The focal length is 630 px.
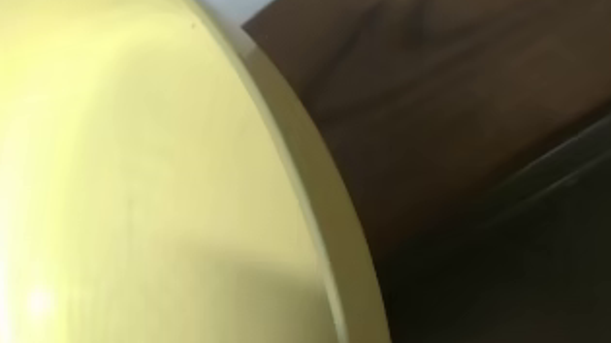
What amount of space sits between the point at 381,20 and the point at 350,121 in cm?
7.3

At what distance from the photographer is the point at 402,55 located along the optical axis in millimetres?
402

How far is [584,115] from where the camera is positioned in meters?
0.322

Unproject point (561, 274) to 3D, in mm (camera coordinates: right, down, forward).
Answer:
(125, 50, 294)

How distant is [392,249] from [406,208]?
0.025 m

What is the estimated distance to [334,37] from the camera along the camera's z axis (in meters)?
0.439

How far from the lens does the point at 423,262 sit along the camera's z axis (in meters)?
0.335

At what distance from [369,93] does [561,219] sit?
0.151m

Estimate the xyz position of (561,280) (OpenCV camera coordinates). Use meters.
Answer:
(0.125, 0.053, 0.293)

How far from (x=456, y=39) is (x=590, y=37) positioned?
7.9cm

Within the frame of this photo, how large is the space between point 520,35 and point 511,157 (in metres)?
0.077

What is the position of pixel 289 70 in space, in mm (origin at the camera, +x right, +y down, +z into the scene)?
(-9, -68, 448)

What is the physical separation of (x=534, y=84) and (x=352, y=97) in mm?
116

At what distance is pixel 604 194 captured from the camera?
0.299 meters

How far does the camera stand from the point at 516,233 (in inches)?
12.38

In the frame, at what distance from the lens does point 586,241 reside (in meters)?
0.294

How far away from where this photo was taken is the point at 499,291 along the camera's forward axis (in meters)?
0.307

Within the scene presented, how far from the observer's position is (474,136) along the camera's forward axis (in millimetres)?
353
